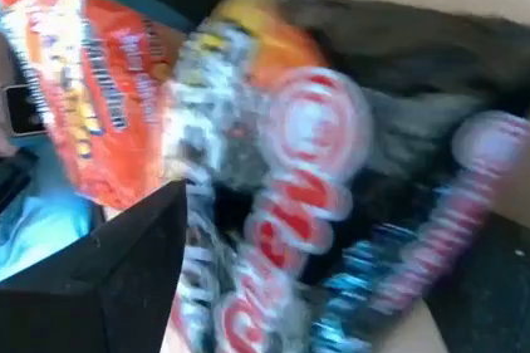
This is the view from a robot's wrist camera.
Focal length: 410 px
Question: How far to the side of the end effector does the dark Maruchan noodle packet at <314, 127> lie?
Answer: 0.2 centimeters right.

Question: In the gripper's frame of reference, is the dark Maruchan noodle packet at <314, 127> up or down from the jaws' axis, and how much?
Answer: 2.9 centimeters up.

